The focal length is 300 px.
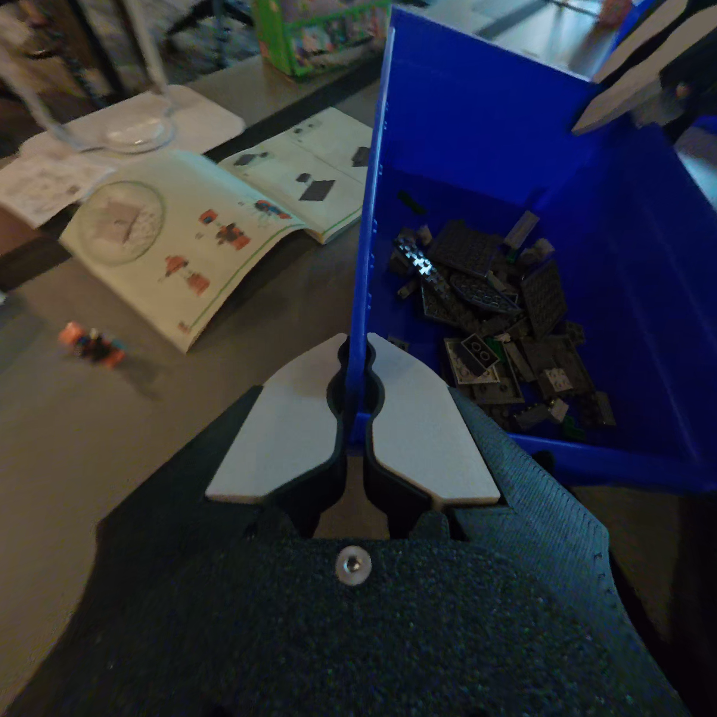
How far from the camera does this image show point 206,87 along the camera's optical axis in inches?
17.32

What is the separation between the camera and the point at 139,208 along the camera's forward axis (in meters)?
0.273

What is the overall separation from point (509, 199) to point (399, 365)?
0.306 meters

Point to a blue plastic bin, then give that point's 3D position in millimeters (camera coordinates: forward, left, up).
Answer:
[485, 116], at (260, -110, 209)

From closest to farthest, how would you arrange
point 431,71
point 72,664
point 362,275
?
point 72,664 → point 362,275 → point 431,71

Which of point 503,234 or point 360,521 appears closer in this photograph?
point 360,521

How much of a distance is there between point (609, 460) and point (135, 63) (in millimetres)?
2918

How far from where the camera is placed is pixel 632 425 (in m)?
0.197

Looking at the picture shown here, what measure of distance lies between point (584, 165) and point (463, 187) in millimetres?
106

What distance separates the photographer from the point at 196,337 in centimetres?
25.4

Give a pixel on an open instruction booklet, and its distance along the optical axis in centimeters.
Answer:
(186,240), 26.2 centimeters

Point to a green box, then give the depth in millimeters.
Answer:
[318, 35], 432 millimeters

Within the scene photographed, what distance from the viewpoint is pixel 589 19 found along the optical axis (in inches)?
28.20

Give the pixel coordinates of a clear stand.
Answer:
(132, 128)

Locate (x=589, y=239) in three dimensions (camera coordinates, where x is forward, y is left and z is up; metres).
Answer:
(0.259, -0.199, 0.102)

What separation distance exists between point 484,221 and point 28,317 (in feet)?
1.409

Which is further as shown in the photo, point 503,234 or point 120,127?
point 120,127

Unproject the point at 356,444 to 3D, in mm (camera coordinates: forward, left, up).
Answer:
(133, 1, -38)

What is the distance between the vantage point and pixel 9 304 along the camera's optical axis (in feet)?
0.882

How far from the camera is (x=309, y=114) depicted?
0.421 m

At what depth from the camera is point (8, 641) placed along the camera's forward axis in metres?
0.172
